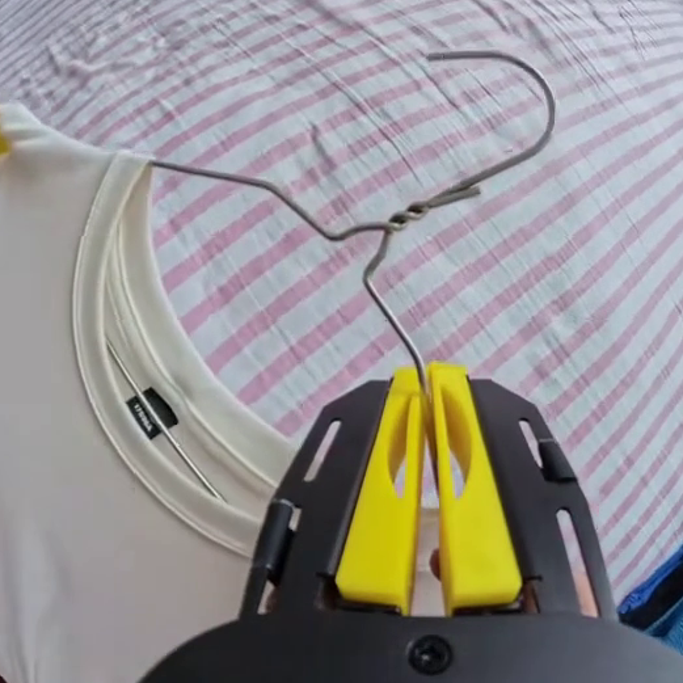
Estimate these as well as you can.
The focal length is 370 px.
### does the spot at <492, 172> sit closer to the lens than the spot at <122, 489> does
No.

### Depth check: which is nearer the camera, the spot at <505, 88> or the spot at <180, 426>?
The spot at <180, 426>.

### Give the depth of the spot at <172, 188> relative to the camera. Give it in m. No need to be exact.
Roughly 0.27 m.

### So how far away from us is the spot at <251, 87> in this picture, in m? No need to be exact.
Roughly 0.29 m.

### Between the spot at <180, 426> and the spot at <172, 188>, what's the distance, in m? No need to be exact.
Roughly 0.18 m.

